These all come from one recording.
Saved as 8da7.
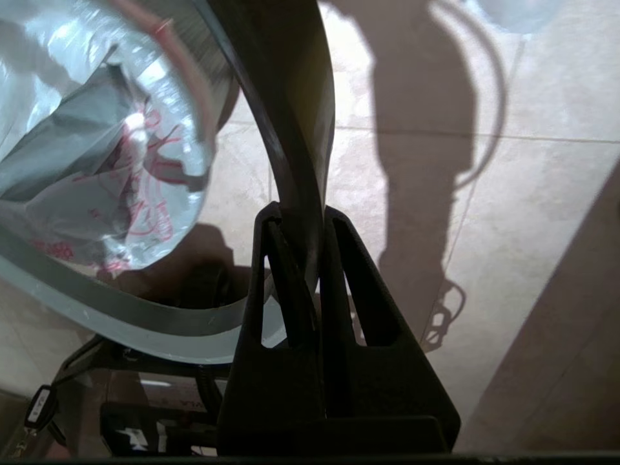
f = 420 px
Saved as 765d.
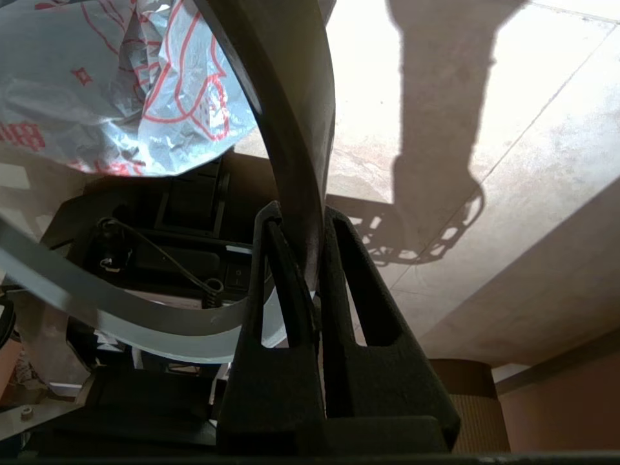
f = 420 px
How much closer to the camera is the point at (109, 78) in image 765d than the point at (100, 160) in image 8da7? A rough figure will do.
186 mm
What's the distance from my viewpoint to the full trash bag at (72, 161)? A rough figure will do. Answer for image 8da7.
401 mm
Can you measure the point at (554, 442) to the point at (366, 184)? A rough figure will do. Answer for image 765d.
912 mm
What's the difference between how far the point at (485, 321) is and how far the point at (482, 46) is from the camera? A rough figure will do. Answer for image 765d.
556 mm
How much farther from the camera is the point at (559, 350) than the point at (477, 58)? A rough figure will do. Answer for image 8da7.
324 mm
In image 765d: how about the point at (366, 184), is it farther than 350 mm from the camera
yep
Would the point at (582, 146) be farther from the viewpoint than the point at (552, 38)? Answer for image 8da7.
yep
